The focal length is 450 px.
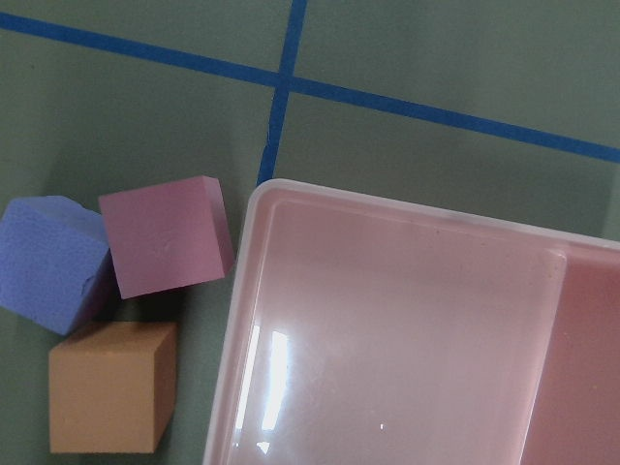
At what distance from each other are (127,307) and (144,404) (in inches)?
2.99

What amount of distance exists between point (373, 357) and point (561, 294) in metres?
0.15

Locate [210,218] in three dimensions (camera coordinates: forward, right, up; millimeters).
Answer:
(256, -57, 7)

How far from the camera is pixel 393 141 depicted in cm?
31.5

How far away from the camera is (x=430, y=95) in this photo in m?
0.31

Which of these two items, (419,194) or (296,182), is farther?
(419,194)

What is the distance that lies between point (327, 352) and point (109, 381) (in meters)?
0.14

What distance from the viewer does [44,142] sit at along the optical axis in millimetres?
300

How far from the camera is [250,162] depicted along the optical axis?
0.31 metres

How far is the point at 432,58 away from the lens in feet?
1.02

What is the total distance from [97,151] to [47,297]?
0.10 meters

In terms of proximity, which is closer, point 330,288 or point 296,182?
point 296,182

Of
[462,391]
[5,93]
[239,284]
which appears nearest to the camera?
[239,284]

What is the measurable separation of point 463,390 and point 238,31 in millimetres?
304

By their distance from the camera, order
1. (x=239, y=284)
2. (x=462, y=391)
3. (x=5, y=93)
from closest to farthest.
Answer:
(x=239, y=284), (x=5, y=93), (x=462, y=391)

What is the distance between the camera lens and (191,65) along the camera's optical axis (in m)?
0.30

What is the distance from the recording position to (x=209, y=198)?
0.856 feet

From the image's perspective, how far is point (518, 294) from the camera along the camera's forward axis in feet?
1.08

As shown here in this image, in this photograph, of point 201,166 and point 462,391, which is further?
point 462,391

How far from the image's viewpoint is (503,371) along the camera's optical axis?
1.101ft

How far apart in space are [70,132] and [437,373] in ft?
1.02

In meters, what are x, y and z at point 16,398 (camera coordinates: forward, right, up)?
(0.315, -0.208, -0.119)

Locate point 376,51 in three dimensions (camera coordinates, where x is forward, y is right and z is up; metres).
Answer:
(0.308, 0.046, 0.124)
